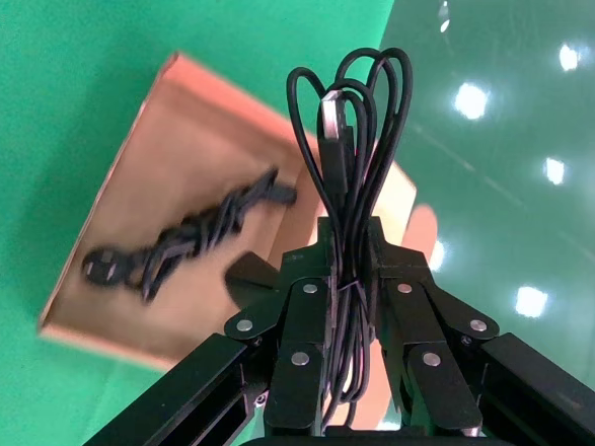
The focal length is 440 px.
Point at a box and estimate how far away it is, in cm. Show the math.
Position in the image: (206, 139)
Edge pixels: (132, 360), (263, 104)
Size in pixels = sqrt((263 - 132)**2 + (360 - 104)**2) = 288 px
Real size ~ 25.2 cm
Depth = focal length * real size / size in pixels = 440 * 25.2 / 288 = 38.5 cm
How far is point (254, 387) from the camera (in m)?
0.100
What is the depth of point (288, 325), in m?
0.098
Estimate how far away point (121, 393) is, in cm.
36.8
